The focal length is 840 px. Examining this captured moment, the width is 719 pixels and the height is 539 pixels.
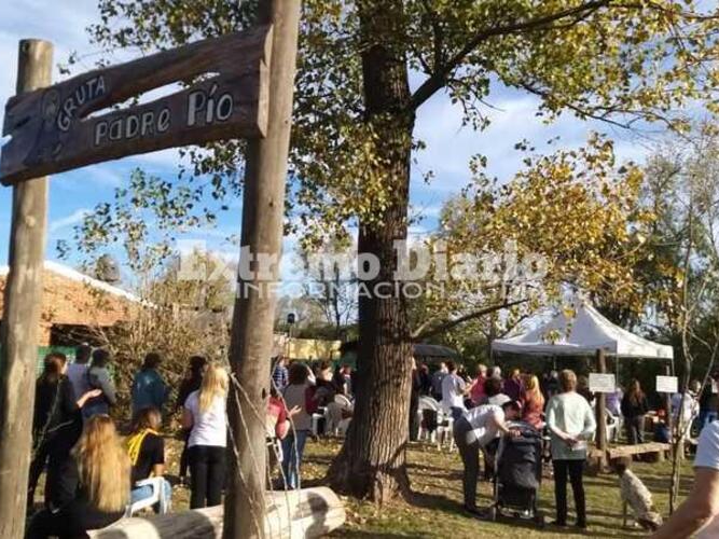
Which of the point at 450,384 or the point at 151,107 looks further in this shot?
the point at 450,384

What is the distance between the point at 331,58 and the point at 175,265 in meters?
11.2

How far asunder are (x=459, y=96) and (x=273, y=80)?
664 centimetres

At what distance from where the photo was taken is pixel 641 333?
40908mm

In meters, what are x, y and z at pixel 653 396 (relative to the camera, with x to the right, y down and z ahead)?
(10.33, 4.44, 29.58)

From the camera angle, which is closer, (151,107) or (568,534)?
(151,107)

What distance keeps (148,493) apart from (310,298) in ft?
190

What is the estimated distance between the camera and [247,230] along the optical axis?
4.14 m

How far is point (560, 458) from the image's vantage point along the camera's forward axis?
9779 mm

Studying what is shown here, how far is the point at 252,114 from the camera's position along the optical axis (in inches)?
152

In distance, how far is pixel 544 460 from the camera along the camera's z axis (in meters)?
13.7

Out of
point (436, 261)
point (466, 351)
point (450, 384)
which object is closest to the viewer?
point (436, 261)

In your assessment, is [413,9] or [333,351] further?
[333,351]

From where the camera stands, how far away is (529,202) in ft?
32.5

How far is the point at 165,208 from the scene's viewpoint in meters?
10.4

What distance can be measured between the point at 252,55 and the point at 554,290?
687cm

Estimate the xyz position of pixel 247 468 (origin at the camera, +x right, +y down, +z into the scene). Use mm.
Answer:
(-556, 986, 4190)

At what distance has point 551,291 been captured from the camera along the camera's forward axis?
10084 millimetres

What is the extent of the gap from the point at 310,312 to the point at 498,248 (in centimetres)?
5773

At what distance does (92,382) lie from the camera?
991 cm

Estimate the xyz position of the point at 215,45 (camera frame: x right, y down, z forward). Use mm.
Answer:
(-708, -1097, 4144)

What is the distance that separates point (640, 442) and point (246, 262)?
15.8 m

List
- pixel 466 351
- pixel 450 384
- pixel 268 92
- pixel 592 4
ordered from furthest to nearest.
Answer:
pixel 466 351
pixel 450 384
pixel 592 4
pixel 268 92
